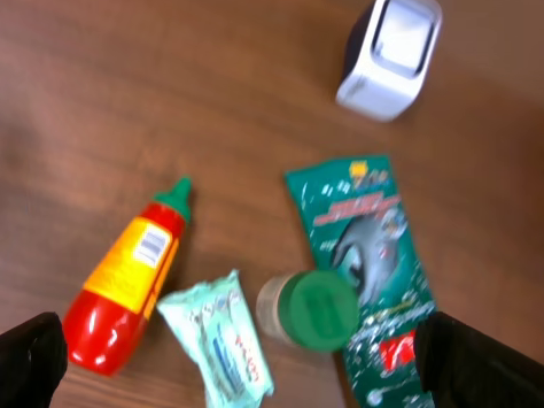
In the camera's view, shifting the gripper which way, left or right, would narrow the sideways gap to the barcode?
left
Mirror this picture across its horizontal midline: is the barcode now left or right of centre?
left
